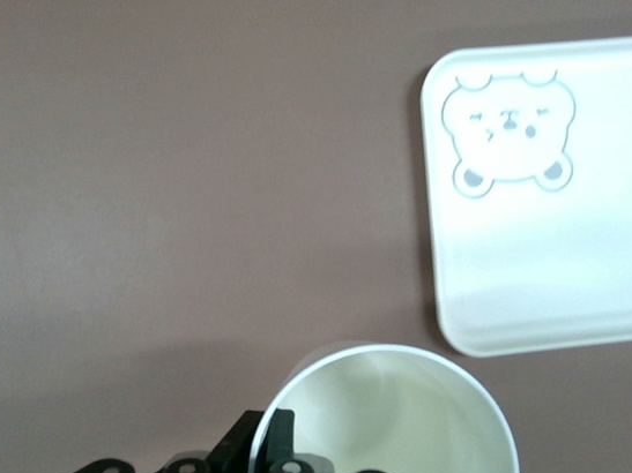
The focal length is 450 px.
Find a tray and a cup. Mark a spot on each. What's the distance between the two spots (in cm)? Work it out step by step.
Tray: pixel (538, 132), depth ≈ 33.1 cm
Cup: pixel (395, 410), depth ≈ 20.2 cm
Gap in the image plane ≈ 21.9 cm
Depth gap = 33.1 - 20.2 = 12.9 cm
Total distance = sqrt(gap in the image plane^2 + depth gap^2) = sqrt(21.9^2 + 12.9^2) = 25.4 cm
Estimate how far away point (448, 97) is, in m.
0.33
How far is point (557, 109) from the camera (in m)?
0.33
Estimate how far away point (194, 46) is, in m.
0.32
